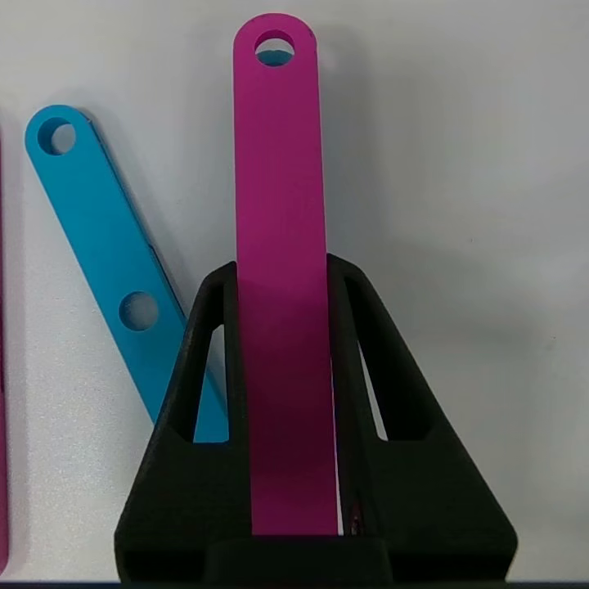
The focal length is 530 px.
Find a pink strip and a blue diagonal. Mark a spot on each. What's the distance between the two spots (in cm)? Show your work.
Pink strip: pixel (281, 205), depth ≈ 11.9 cm
Blue diagonal: pixel (105, 246), depth ≈ 13.6 cm
Difference in the image plane ≈ 4.4 cm
Depth difference = 13.6 − 11.9 = 1.7 cm
Straight-line distance = √(difference in the image plane² + depth difference²) = √(4.4² + 1.7²) = 4.7 cm
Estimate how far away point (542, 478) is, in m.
0.13
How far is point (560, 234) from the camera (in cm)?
13.1
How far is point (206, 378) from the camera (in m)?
0.13
